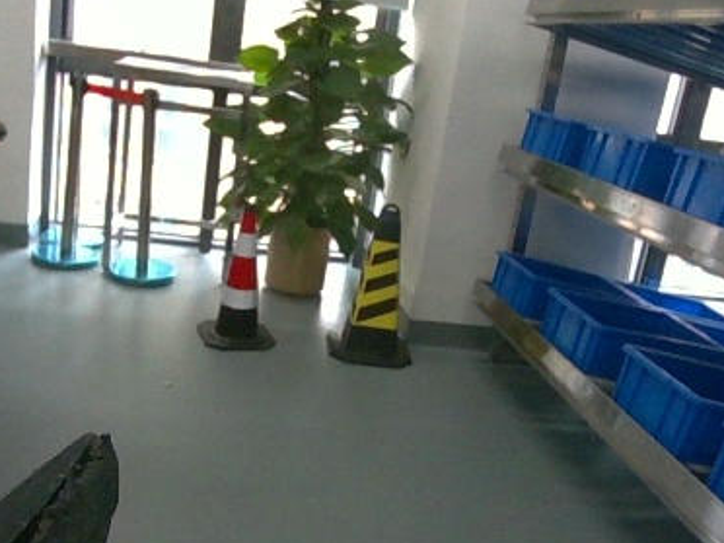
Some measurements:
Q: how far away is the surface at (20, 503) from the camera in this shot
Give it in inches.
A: About 3.3 inches
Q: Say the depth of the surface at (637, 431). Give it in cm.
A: About 202.0 centimetres
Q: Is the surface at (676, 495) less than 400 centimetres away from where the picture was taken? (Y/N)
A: Y
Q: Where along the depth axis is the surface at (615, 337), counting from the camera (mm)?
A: About 2318 millimetres
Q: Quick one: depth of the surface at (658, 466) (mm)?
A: About 1914 millimetres
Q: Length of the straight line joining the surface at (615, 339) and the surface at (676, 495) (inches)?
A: About 23.0 inches
